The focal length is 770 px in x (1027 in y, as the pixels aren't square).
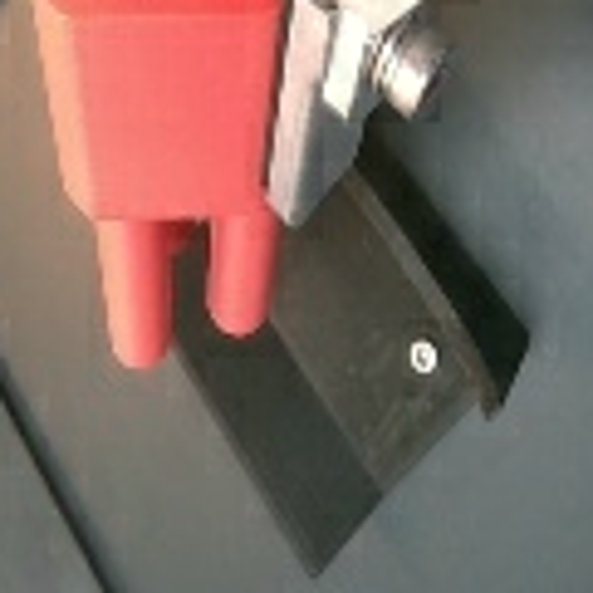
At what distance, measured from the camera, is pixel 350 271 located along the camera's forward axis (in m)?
0.33

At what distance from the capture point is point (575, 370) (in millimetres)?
311

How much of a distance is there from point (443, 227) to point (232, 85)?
0.21 meters

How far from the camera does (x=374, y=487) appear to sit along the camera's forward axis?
1.108ft

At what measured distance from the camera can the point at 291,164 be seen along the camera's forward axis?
121 millimetres

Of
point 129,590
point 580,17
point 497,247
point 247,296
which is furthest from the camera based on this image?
point 129,590

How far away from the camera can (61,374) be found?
1.323 feet

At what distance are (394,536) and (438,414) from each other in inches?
1.92

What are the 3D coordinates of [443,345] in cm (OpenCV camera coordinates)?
(5.6, 1.4, 32.0)

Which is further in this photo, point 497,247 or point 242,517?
point 242,517

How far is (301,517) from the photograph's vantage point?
1.064ft

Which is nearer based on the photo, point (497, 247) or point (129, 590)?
point (497, 247)

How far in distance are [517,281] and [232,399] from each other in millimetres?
118

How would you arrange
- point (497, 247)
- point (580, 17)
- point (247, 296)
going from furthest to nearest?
point (497, 247) > point (580, 17) > point (247, 296)

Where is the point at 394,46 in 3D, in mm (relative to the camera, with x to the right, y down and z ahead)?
(13, -24, 101)

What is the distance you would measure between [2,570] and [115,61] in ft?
1.10

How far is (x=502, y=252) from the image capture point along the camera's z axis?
31.5cm

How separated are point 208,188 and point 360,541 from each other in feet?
0.80

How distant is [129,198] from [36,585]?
30.7 cm

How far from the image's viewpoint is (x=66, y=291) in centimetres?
39.5

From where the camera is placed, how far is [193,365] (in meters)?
0.33

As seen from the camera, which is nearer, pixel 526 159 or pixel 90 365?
pixel 526 159

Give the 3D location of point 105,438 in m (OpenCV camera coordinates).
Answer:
(-0.100, 0.056, 0.397)
